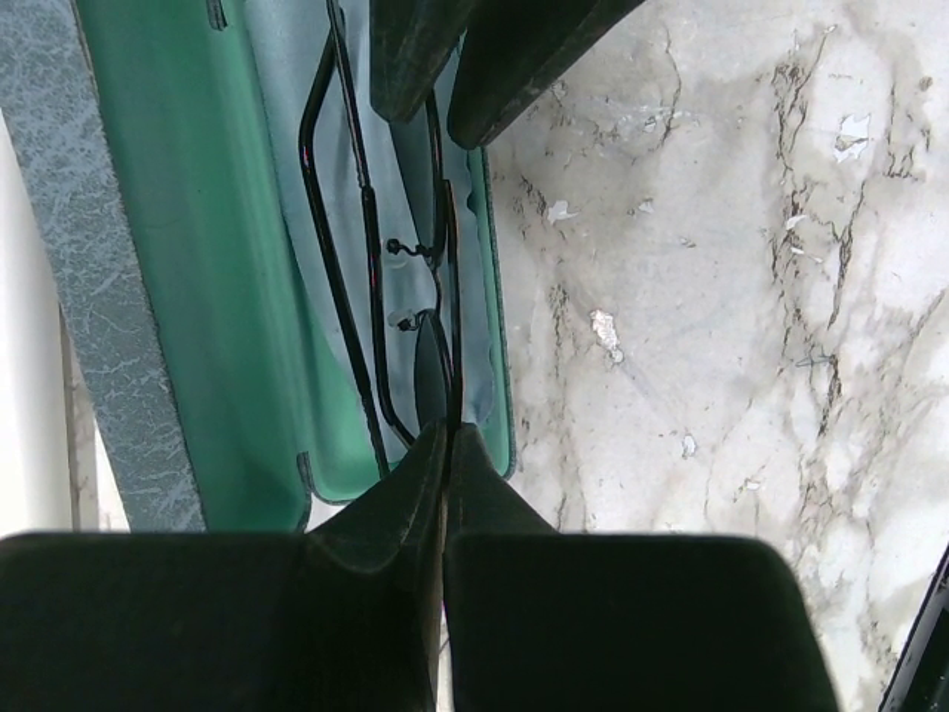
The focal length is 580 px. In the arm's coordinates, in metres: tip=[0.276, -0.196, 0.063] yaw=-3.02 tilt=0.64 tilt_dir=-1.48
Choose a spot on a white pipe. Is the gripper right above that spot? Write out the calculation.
White pipe: pixel (34, 451)
Going straight down, the gripper lands at: (454, 406)
Gap right in the image ≈ -0.125 m
Gap up in the image ≈ -0.013 m
Image right, in the arm's axes = (cos(yaw), sin(yaw)) = (cos(-3.02), sin(-3.02)) = (-0.993, -0.121)
Image up, in the arm's axes = (-sin(yaw), cos(yaw)) = (0.121, -0.993)
Move = gap right · image right + gap up · image up = -0.125 · (-0.993, -0.121) + (-0.013) · (0.121, -0.993) = (0.123, 0.028) m
Goal = tip + move = (0.276, -0.196) + (0.123, 0.028) = (0.399, -0.168) m
Distance to move = √(0.123² + 0.028²) = 0.126 m
Lined up (within 0.02 m)? 0.126 ≥ 0.02, so no
